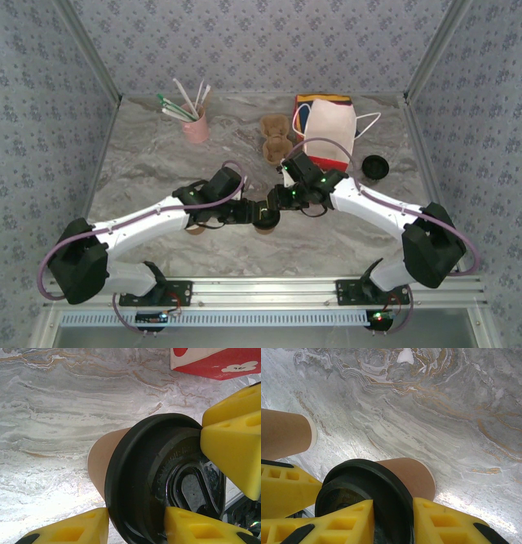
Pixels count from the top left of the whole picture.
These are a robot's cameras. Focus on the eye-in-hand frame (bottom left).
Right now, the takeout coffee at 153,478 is 2.6 centimeters from the gripper tips.
